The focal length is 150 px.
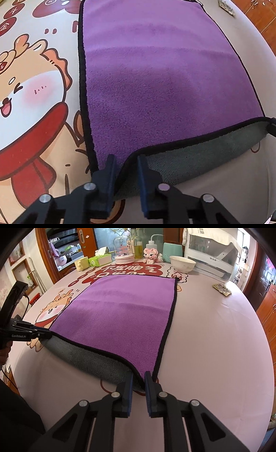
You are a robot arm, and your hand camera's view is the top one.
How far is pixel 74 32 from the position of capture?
17.3 centimetres

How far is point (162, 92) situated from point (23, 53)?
0.642ft

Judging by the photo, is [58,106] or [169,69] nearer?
[58,106]

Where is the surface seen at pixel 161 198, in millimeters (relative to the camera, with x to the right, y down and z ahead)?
(14, 47, 71)

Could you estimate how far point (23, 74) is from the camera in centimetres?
13.7

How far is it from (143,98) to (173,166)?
0.075 metres

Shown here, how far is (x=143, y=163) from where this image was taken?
10.5 centimetres

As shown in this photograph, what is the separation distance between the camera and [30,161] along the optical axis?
0.361 feet

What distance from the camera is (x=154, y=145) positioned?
0.433 ft

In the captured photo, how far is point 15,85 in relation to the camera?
130 mm

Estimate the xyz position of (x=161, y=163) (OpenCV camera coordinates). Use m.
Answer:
(0.022, 0.048, 0.129)

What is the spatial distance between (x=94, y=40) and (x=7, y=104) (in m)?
0.135

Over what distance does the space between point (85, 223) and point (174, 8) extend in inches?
13.62

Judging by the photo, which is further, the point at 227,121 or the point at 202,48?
the point at 202,48

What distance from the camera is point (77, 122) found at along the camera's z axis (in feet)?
0.439

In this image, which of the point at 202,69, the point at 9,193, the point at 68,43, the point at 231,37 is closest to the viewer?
the point at 9,193

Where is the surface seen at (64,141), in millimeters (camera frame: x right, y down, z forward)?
(-70, 27, 125)

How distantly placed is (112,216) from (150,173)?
0.067 m

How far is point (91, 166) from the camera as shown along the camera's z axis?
0.121 metres

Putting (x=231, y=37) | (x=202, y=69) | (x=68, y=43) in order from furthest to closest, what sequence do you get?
(x=231, y=37) > (x=202, y=69) > (x=68, y=43)

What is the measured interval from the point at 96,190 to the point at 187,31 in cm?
26.0

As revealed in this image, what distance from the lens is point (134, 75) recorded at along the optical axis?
6.29 inches

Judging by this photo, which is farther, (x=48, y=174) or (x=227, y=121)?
(x=227, y=121)
